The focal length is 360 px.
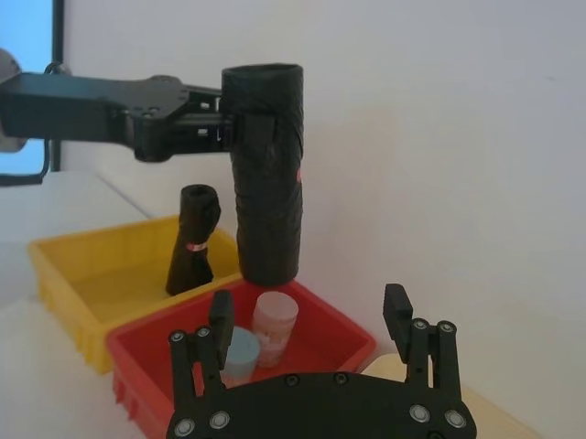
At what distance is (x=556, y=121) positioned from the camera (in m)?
0.29

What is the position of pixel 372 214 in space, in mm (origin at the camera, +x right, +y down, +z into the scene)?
(90, -6, 418)

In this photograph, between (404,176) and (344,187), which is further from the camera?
(344,187)

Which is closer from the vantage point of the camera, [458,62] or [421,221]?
[458,62]

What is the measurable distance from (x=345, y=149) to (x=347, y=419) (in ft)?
1.16

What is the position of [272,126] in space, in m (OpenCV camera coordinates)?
(-0.012, -0.052, 0.201)

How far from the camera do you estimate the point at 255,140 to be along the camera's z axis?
205 millimetres

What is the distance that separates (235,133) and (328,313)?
12.12 inches

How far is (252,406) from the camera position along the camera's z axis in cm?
10.6

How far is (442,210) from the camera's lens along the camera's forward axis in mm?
368

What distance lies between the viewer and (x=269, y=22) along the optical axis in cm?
44.9

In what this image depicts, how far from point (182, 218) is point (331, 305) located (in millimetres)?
221

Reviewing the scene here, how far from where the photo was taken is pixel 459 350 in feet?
1.27

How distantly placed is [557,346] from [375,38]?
1.136 feet

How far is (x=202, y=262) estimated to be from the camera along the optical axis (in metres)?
0.48

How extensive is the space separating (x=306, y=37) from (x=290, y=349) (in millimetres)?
385

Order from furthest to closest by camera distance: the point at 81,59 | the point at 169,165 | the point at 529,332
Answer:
the point at 81,59
the point at 169,165
the point at 529,332

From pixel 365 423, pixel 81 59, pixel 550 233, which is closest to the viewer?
pixel 365 423

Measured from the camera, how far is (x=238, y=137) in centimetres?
20.5

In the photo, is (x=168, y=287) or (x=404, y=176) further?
(x=168, y=287)

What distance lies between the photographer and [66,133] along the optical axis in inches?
7.62

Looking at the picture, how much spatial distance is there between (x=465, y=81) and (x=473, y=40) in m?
0.03

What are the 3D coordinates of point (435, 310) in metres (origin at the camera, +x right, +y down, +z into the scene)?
(0.155, 0.100, 0.394)
